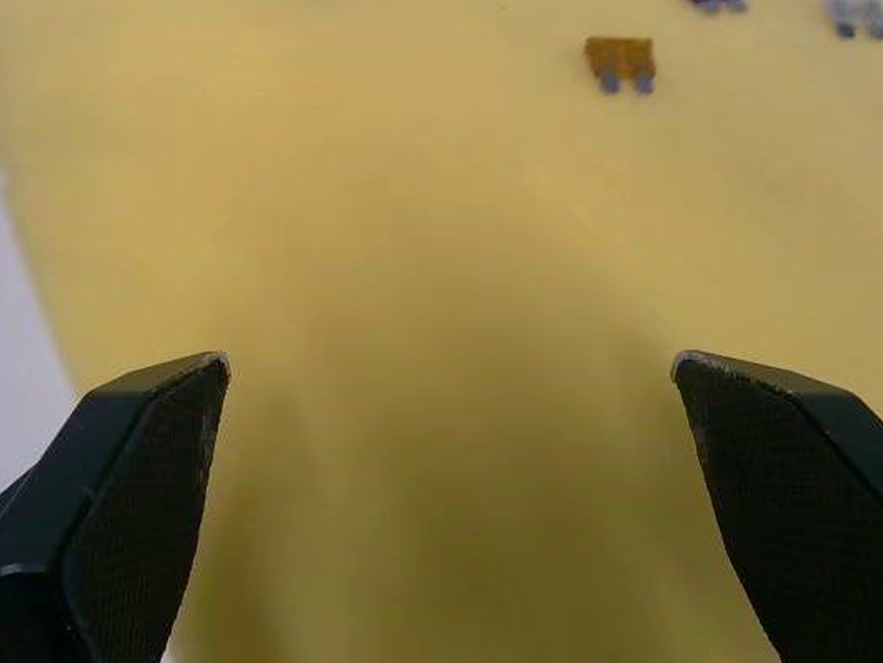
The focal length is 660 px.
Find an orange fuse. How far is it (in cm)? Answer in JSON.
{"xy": [622, 59], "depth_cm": 18.9}
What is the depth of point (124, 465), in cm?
6.6
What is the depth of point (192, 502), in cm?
8.5
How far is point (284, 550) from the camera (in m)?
0.104
